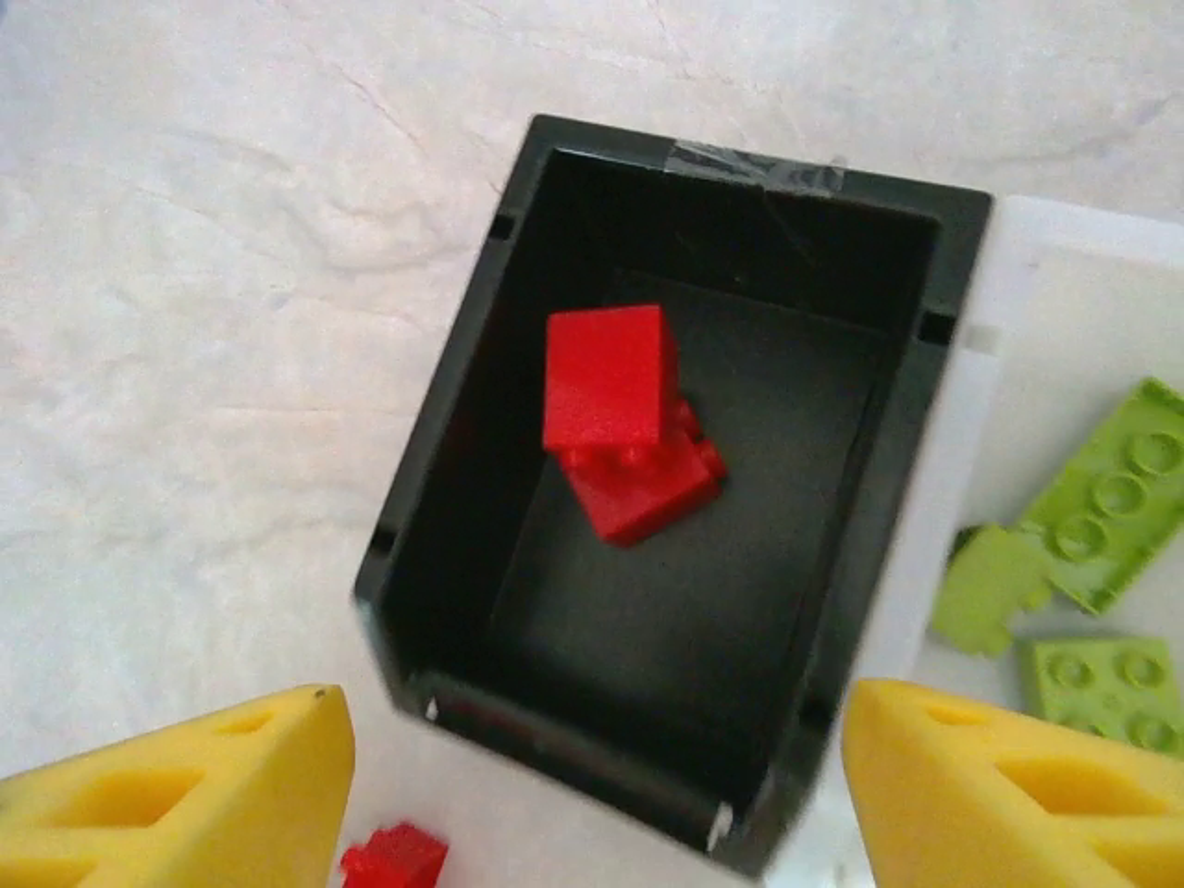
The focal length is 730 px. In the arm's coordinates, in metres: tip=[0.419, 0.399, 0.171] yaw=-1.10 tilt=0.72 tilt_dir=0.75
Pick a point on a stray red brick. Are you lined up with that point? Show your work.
Stray red brick: pixel (394, 861)
Where the gripper would land, going straight down: (700, 655)
Error right in the picture ~ -0.098 m
Error up in the picture ~ -0.064 m
Picture right, in the arm's axes = (cos(yaw), sin(yaw)) = (cos(-1.10), sin(-1.10)) = (0.454, -0.891)
Picture up, in the arm's axes = (-sin(yaw), cos(yaw)) = (0.891, 0.454)
Move = error right * picture right + error up * picture up = -0.098 * (0.454, -0.891) + (-0.064) * (0.891, 0.454) = (-0.102, 0.058) m
New position = tip + move = (0.419, 0.399) + (-0.102, 0.058) = (0.317, 0.457) m
Distance to move = sqrt((-0.102)**2 + 0.058**2) = 0.117 m
Lined up (within 0.02 m)? 0.117 >= 0.02, so no
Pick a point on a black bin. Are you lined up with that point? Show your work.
Black bin: pixel (444, 463)
Where the gripper would land, going straight down: (700, 655)
Error right in the picture ~ -0.060 m
Error up in the picture ~ 0.053 m
Picture right, in the arm's axes = (cos(yaw), sin(yaw)) = (cos(-1.10), sin(-1.10)) = (0.454, -0.891)
Picture up, in the arm's axes = (-sin(yaw), cos(yaw)) = (0.891, 0.454)
Move = error right * picture right + error up * picture up = -0.060 * (0.454, -0.891) + 0.053 * (0.891, 0.454) = (0.020, 0.078) m
New position = tip + move = (0.419, 0.399) + (0.020, 0.078) = (0.439, 0.477) m
Distance to move = sqrt(0.020**2 + 0.078**2) = 0.081 m
Lined up (within 0.02 m)? 0.081 >= 0.02, so no
